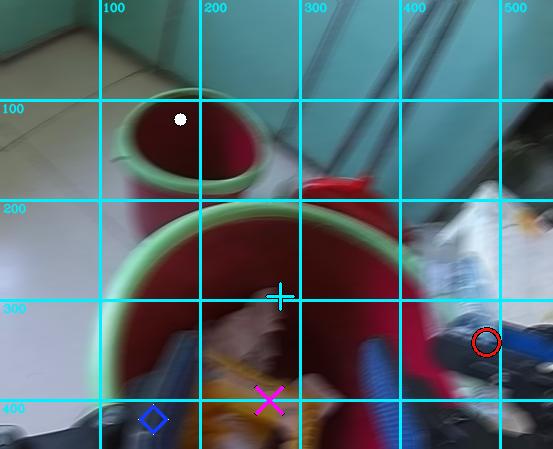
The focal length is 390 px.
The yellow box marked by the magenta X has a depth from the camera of 0.326 m.
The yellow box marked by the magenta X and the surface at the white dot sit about 0.558 m from each other.
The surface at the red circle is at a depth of 0.154 m.
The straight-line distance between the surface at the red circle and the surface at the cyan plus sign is 0.233 m.
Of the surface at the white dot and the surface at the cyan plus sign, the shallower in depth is the surface at the cyan plus sign.
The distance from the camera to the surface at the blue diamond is 0.077 m.
